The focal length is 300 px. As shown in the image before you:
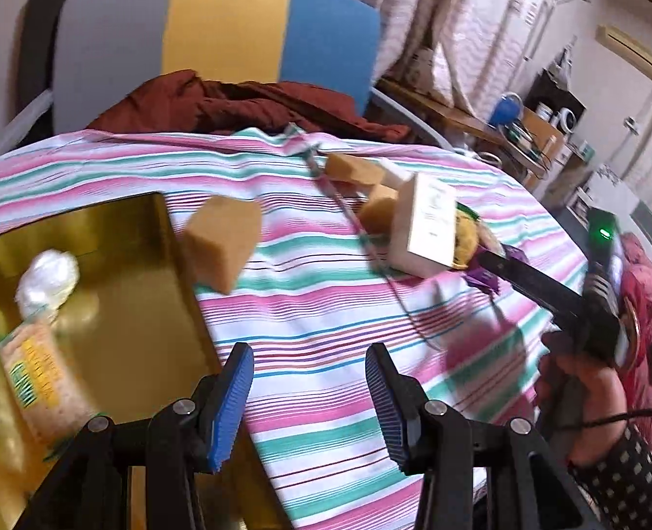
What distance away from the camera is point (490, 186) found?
2.060 ft

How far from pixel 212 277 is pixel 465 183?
0.56m

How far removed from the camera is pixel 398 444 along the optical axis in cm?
7.1

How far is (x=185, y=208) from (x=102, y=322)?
0.15m

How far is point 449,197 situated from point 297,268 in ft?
0.58

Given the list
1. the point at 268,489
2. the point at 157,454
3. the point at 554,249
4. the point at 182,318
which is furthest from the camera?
the point at 554,249

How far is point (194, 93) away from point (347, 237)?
0.47 meters

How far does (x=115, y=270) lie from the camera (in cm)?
21.3

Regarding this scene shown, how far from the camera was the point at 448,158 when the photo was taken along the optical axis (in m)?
0.61

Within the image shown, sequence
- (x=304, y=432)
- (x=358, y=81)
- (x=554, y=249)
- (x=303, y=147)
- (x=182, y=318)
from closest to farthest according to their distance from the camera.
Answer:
1. (x=304, y=432)
2. (x=182, y=318)
3. (x=303, y=147)
4. (x=554, y=249)
5. (x=358, y=81)

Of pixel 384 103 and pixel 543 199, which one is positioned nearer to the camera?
pixel 384 103

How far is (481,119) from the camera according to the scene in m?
1.54

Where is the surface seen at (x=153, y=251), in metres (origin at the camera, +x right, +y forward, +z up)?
(-0.155, 0.238, 0.013)

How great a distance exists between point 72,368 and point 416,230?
0.31 m

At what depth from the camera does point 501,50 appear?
113.0 cm

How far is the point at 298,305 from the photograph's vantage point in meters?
0.25

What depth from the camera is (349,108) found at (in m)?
0.62

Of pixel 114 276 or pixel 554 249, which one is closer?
pixel 114 276

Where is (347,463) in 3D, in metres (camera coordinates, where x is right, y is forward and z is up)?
(0.016, 0.167, -0.131)

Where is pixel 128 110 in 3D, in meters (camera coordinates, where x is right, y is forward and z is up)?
(-0.357, 0.407, 0.288)

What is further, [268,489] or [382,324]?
[382,324]

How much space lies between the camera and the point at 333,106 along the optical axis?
584 mm

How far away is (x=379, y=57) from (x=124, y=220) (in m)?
1.26
